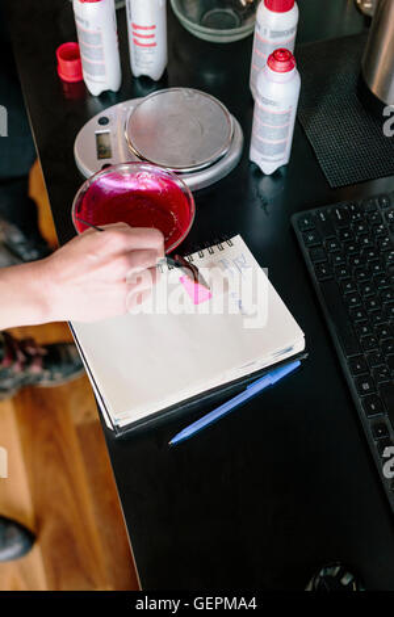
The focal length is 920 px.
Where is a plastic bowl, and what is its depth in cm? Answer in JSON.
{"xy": [137, 201], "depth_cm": 94.7}
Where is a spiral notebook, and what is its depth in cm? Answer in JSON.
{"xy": [189, 339], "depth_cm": 90.0}
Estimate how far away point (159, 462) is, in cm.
86.0
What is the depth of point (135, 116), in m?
1.027
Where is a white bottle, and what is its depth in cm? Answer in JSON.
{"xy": [275, 112], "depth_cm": 93.1}
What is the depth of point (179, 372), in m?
0.884
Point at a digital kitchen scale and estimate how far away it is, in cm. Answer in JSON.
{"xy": [164, 137], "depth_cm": 101.1}
